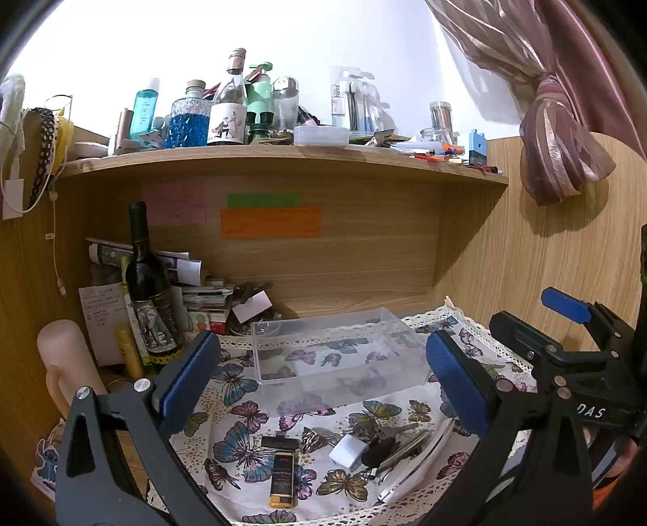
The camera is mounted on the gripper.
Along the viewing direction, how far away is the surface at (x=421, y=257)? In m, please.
Maybe 0.605 meters.
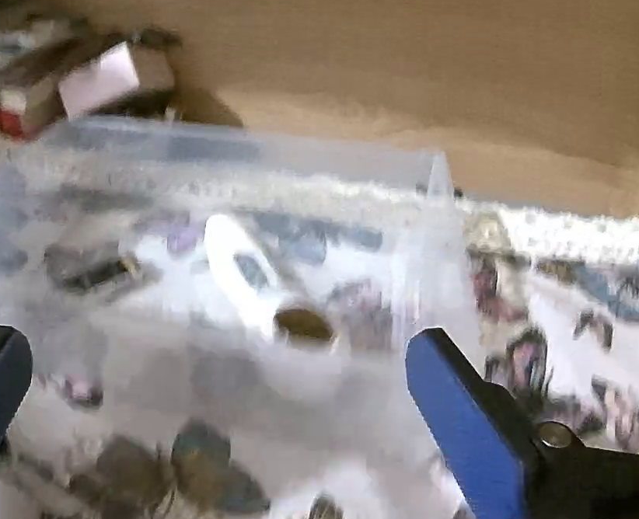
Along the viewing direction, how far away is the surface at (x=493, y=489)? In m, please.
Maybe 0.076 meters.
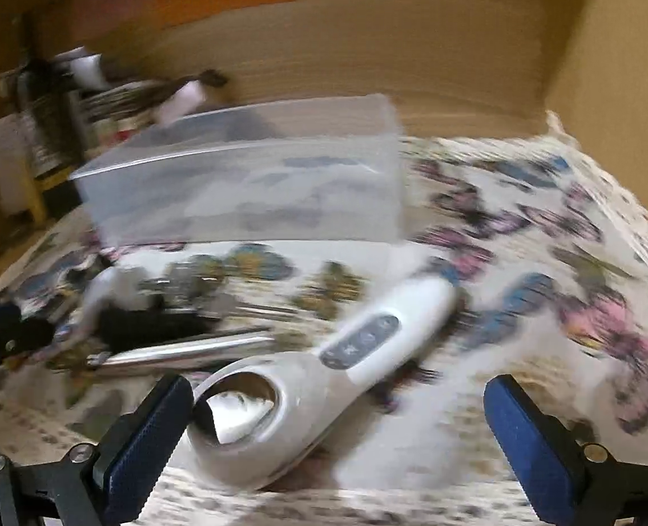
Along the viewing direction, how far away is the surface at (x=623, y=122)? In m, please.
Maybe 0.202 meters.
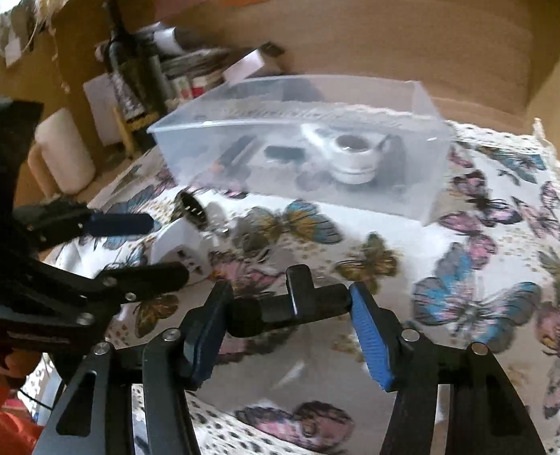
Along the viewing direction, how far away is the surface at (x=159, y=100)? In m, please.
Maybe 0.333 meters.
